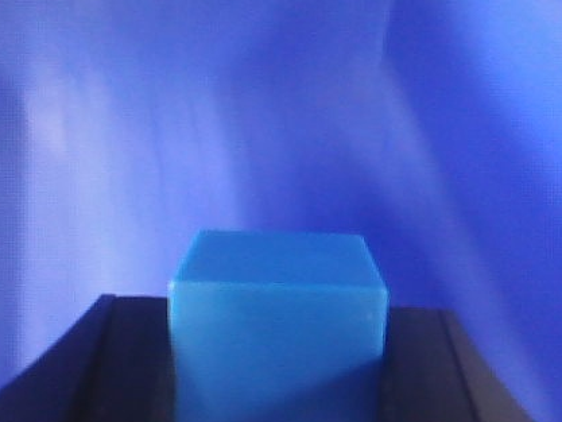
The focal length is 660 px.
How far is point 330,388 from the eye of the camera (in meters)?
0.105

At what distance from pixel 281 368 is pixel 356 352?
0.012 m

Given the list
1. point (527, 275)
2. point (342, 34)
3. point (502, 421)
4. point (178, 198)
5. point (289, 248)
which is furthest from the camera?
point (342, 34)

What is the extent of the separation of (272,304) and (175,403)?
2.3cm

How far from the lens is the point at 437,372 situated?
3.62 inches

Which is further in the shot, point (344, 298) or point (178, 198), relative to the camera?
point (178, 198)

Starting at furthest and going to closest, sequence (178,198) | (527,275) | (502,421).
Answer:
(178,198), (527,275), (502,421)

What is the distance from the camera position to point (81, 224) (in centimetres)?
41.4

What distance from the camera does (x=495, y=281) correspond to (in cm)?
37.8

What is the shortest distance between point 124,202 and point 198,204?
48 mm

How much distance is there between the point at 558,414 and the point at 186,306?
0.292m

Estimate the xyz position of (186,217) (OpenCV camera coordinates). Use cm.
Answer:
(-6.0, 0.4, 42.0)

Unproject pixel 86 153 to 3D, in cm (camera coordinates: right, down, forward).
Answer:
(-13.3, -4.0, 45.2)

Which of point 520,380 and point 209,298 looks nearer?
point 209,298

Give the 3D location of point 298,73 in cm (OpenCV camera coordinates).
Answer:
(1.3, -10.0, 48.7)

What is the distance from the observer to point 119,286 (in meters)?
0.387

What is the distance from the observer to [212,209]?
1.395ft

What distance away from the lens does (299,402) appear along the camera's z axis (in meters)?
0.106

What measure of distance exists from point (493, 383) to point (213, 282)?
0.041 metres

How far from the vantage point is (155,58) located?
0.454 m

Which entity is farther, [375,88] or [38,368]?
[375,88]

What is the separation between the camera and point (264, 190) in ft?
1.436

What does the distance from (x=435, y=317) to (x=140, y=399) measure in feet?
0.159
